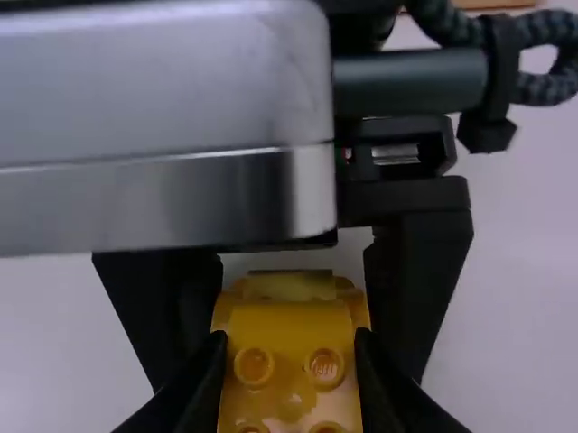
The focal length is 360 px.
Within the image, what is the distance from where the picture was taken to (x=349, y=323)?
0.09 m

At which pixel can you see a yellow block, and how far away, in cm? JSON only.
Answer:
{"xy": [289, 329], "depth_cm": 8.6}

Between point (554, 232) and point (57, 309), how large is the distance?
23.6 centimetres

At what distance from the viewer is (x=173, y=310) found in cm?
9.7

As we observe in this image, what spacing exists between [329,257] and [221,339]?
9.0 cm

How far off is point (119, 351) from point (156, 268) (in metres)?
0.08

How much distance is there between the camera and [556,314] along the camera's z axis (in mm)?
144

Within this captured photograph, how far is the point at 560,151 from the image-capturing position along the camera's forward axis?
20.2cm

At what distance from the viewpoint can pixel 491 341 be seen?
5.48 inches

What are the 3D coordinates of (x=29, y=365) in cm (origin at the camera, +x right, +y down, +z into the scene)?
(-10.7, 6.0, 14.4)

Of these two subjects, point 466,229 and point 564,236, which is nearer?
point 466,229

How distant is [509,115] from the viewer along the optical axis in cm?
22.4

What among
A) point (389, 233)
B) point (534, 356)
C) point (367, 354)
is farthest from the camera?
point (534, 356)

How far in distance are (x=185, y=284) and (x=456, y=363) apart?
10.6 centimetres

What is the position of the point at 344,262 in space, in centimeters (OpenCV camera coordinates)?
(2.5, 1.9, 16.4)

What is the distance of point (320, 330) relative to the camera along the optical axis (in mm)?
85

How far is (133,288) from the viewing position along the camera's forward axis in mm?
92
